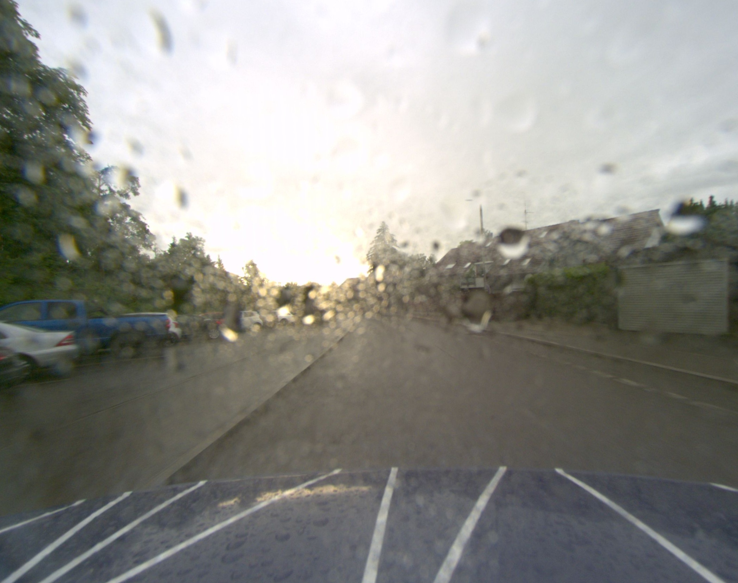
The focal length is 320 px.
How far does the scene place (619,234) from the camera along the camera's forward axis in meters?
23.1

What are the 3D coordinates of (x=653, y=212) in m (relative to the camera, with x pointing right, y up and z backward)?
(21.53, 5.95, -22.70)

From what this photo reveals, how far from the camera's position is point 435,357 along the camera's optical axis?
30.6 feet

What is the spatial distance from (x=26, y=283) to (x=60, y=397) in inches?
631

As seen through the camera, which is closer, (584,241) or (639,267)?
(639,267)

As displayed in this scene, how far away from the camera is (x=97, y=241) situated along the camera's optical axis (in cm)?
3039

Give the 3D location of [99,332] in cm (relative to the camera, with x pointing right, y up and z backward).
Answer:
(-824, -132, -1060)

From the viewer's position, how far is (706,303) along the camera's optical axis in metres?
8.61

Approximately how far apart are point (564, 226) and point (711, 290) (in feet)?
74.9

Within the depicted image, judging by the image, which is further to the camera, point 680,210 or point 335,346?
point 680,210

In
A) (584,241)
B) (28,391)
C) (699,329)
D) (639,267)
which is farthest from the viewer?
(584,241)

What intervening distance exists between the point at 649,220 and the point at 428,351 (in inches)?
911

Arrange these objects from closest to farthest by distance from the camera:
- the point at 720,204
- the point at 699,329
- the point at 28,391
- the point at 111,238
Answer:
the point at 28,391 → the point at 699,329 → the point at 720,204 → the point at 111,238

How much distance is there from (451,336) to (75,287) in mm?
23528

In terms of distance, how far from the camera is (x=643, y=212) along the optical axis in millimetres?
23473

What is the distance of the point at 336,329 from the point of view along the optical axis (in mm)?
22945

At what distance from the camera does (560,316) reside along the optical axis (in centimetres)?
1694

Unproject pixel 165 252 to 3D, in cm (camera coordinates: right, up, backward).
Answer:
(-2134, 399, -3619)

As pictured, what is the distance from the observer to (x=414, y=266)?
79.4m

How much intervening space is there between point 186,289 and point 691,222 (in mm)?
39756

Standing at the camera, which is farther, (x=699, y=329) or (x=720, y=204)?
(x=720, y=204)

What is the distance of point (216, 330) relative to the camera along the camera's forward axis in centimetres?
1769

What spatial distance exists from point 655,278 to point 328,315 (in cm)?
2939
